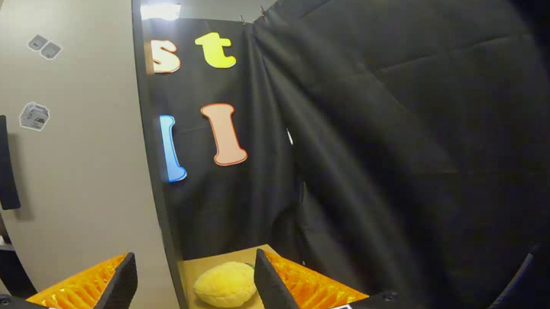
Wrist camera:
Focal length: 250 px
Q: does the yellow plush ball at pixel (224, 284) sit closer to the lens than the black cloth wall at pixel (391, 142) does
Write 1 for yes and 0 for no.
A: 1
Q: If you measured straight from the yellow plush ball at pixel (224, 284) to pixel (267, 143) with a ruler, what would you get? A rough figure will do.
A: 80 centimeters
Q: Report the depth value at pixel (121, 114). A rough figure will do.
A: 31 centimeters
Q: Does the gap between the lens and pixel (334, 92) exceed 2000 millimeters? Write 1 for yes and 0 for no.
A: 0
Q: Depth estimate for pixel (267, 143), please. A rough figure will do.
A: 121 centimeters
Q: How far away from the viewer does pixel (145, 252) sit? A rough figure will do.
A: 34 centimeters
